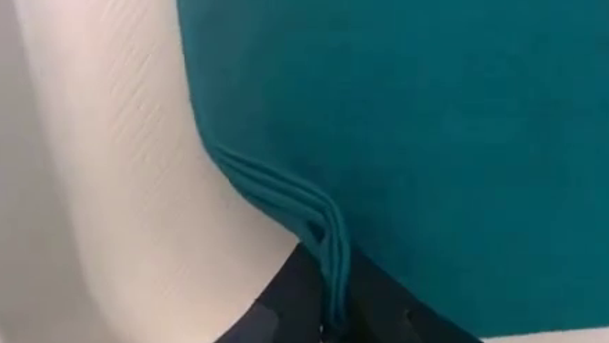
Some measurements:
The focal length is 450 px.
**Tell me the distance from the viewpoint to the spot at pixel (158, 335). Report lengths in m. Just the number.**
0.118

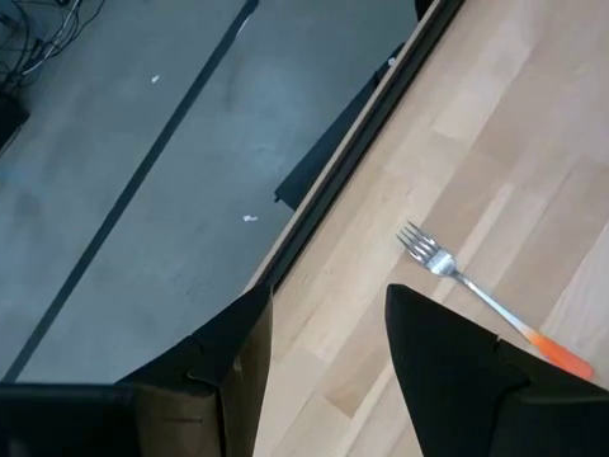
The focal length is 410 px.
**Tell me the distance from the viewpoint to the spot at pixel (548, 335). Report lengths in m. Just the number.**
0.383

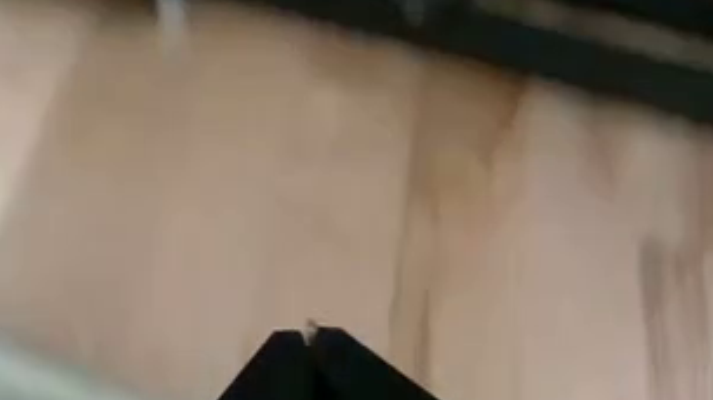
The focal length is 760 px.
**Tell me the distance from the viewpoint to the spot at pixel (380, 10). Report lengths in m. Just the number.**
0.336

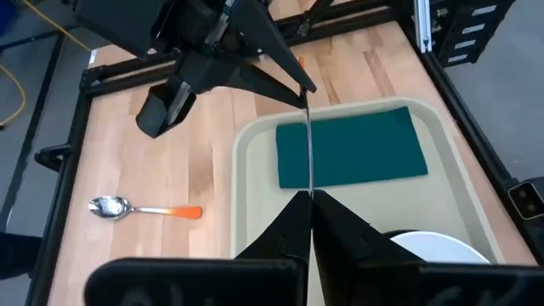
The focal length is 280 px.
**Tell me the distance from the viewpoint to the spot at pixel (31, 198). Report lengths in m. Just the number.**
1.741

